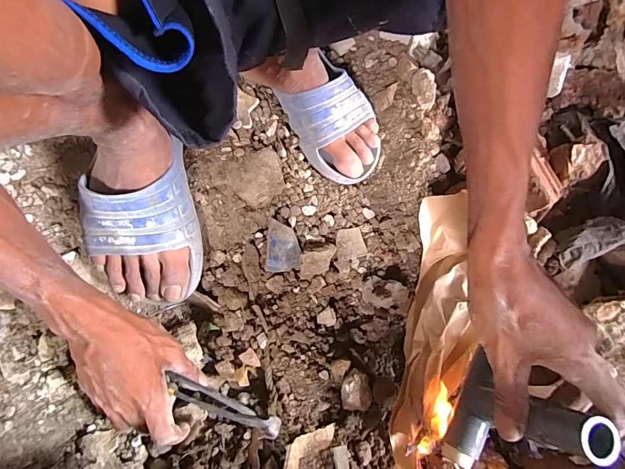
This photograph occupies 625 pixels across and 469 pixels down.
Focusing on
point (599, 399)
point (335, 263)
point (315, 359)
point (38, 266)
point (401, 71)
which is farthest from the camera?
point (401, 71)

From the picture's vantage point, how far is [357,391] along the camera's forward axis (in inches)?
15.56

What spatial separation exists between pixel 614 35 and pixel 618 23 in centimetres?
1.4

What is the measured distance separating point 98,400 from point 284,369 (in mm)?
185

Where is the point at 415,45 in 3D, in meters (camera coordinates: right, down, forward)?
(0.144, -0.265, 0.531)

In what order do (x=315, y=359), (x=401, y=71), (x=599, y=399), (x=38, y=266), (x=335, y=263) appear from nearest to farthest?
(x=599, y=399)
(x=38, y=266)
(x=315, y=359)
(x=335, y=263)
(x=401, y=71)

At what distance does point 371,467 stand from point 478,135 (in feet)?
1.150

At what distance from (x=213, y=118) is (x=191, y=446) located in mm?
339

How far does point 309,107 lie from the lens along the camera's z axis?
0.467 m

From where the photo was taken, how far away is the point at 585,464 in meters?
0.421

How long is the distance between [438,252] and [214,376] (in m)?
0.305

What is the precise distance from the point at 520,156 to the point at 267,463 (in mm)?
370

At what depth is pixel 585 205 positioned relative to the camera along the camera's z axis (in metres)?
0.493

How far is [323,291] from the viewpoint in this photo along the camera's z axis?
18.22 inches

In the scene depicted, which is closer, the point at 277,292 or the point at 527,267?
the point at 527,267

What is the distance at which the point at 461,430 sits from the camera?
0.343 metres

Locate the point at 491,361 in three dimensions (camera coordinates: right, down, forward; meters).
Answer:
(0.138, 0.098, 0.287)

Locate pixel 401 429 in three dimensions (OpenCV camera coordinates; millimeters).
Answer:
(95, 206, 393)

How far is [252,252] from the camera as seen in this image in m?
0.455

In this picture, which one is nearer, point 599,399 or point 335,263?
point 599,399

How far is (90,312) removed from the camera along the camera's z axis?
1.040ft

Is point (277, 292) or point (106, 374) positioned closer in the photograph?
point (106, 374)

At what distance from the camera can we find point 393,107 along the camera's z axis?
0.523m
